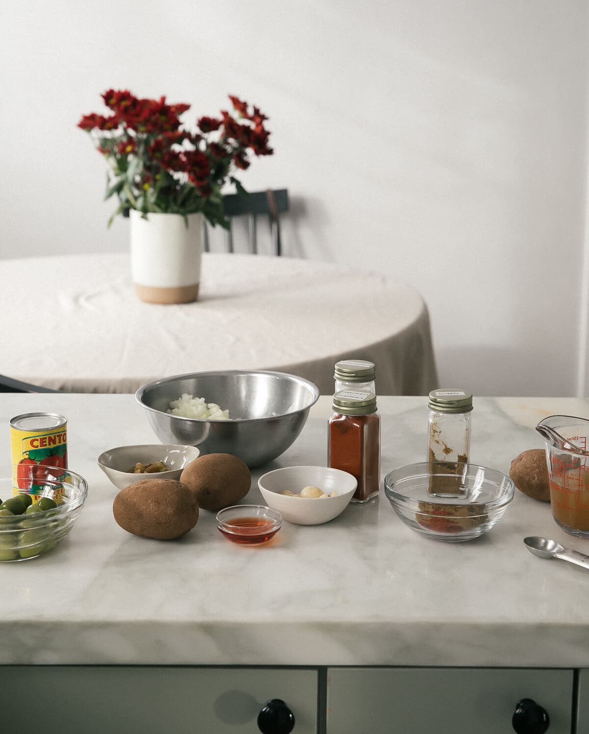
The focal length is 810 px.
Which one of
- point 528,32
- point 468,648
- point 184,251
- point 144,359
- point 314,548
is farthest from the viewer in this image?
point 528,32

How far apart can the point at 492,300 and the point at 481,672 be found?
321 cm

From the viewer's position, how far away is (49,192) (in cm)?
373

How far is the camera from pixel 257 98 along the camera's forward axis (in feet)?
12.0

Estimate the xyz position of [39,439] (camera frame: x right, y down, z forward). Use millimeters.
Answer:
(-289, 82, 914)

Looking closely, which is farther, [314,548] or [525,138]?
[525,138]

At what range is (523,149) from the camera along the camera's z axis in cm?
362

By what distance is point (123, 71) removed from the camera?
362 centimetres

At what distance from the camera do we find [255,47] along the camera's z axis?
3.57 metres

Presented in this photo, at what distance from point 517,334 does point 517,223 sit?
524mm

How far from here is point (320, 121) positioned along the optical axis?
3646 millimetres

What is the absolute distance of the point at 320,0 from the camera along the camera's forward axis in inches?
138

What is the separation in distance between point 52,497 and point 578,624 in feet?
1.80

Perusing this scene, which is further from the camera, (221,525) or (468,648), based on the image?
(221,525)

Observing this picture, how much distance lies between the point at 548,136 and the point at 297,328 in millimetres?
2169

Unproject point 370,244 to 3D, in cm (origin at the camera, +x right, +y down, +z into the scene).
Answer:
(35, -57, 377)

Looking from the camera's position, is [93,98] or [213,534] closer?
[213,534]

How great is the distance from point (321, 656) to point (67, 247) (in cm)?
337

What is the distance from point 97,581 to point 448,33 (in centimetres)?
332

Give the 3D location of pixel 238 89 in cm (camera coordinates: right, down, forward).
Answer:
(-25, -125, 364)

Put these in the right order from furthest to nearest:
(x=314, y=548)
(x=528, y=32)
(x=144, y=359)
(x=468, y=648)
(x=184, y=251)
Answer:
(x=528, y=32)
(x=184, y=251)
(x=144, y=359)
(x=314, y=548)
(x=468, y=648)

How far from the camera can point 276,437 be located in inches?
39.6

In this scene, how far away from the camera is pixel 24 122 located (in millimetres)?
3652
